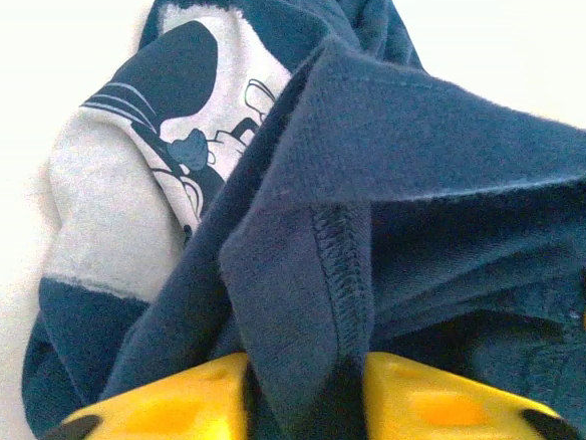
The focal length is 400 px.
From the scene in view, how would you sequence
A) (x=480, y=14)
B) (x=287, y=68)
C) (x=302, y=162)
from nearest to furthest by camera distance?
1. (x=302, y=162)
2. (x=287, y=68)
3. (x=480, y=14)

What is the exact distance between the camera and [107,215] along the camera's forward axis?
163mm

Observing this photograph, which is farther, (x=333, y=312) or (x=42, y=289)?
(x=42, y=289)

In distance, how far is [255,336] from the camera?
7.9 centimetres

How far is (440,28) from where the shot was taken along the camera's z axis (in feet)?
1.51

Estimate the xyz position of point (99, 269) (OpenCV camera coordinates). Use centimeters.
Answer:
(-7.5, 1.9, 15.5)

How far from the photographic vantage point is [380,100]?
0.231ft

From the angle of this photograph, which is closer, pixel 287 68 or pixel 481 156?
pixel 481 156

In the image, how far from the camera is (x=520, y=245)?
0.09 meters

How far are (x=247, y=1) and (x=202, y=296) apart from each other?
18.4cm

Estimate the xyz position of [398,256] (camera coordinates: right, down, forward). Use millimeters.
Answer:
(26, 9, 98)

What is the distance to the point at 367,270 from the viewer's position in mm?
79

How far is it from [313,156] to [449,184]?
0.03 metres

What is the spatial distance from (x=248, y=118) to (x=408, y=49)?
0.23 m

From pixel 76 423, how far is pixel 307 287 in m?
0.04

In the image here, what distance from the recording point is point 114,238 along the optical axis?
6.37 inches

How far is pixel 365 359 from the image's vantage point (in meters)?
0.08

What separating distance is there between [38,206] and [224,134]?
92 millimetres

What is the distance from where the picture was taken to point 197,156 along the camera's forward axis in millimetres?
194

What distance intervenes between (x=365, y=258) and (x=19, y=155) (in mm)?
175

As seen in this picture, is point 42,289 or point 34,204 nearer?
point 42,289

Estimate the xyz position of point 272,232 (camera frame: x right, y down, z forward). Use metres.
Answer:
(-0.004, 0.002, 0.074)

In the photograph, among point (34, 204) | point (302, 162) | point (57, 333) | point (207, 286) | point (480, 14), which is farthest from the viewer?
point (480, 14)
